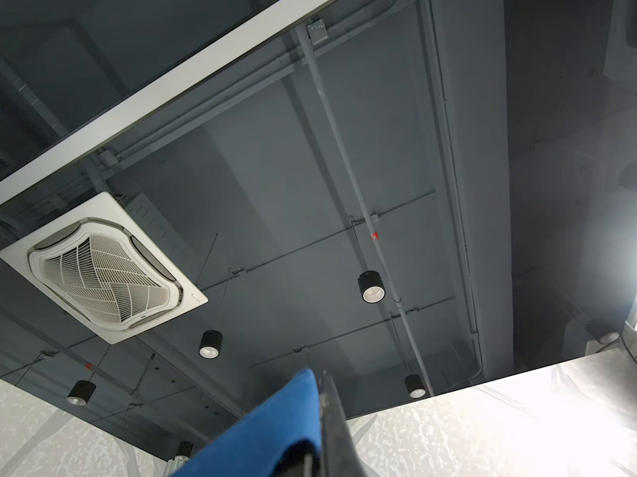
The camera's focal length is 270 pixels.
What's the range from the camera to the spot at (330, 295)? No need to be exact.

approx. 3.2 m

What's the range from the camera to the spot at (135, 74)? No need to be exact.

approx. 2.0 m

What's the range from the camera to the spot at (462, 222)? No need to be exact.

approx. 2.2 m

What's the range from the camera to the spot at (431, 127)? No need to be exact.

approx. 2.1 m

